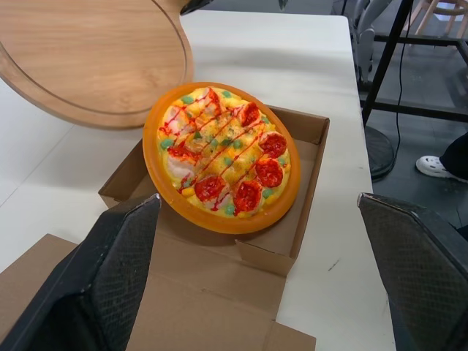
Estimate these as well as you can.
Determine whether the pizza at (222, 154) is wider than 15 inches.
No.
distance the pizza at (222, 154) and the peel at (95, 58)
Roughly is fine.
6 inches.
